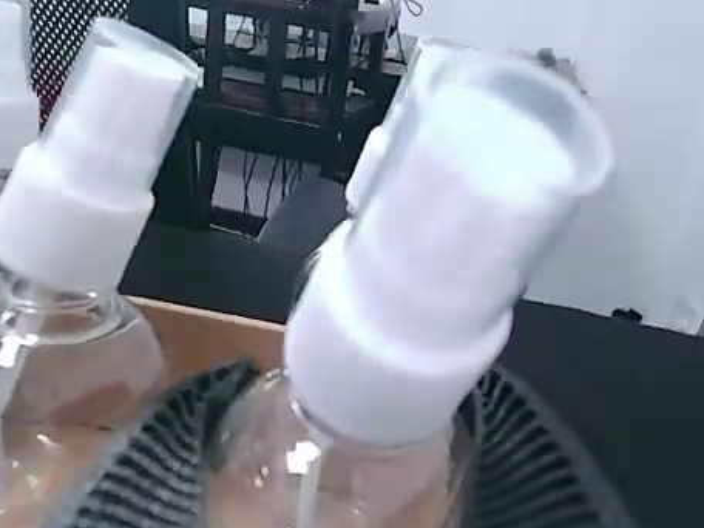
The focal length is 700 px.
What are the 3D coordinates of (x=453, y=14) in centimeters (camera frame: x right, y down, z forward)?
(28.5, -70.3, 194.8)

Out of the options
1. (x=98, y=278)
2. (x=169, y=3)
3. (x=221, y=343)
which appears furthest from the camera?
(x=169, y=3)

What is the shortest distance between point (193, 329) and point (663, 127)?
1.667m

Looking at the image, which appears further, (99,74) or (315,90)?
(315,90)

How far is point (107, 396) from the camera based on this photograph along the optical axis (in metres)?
0.133

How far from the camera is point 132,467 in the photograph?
0.094 meters

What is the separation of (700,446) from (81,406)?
24.9cm

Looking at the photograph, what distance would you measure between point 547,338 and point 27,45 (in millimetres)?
257

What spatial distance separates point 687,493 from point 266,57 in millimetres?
1249

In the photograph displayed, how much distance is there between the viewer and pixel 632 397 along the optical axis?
1.009 feet

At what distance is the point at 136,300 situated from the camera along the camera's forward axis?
24.1 cm

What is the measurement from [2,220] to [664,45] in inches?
70.66

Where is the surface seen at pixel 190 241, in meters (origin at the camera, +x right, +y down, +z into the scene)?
(-0.087, -0.012, 0.382)

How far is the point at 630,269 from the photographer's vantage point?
5.901 ft

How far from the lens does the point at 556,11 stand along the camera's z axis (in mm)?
1837

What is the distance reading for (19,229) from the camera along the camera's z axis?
0.117 m

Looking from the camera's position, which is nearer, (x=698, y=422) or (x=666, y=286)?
(x=698, y=422)

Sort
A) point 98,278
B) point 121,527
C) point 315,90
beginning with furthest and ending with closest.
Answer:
point 315,90 → point 98,278 → point 121,527

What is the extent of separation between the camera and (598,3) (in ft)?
5.966

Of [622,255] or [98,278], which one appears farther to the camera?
[622,255]

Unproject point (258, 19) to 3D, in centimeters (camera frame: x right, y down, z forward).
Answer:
(-17.4, -45.7, 130.1)

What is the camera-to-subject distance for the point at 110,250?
121 mm
